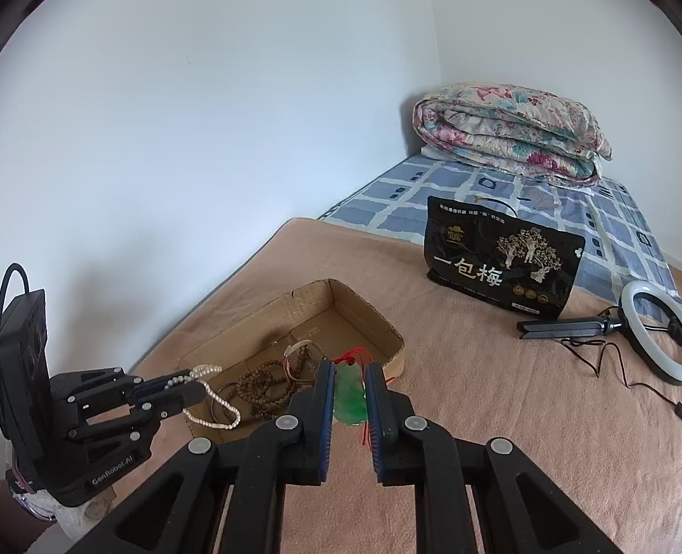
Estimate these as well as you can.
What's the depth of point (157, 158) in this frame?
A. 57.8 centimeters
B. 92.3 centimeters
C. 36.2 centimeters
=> C
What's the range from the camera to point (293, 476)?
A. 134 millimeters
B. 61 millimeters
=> B
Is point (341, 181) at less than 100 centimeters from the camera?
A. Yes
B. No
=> A
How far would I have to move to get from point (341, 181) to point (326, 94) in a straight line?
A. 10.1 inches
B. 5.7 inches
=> A
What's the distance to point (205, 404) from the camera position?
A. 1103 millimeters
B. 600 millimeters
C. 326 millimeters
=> C
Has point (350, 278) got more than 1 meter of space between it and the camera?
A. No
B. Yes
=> A
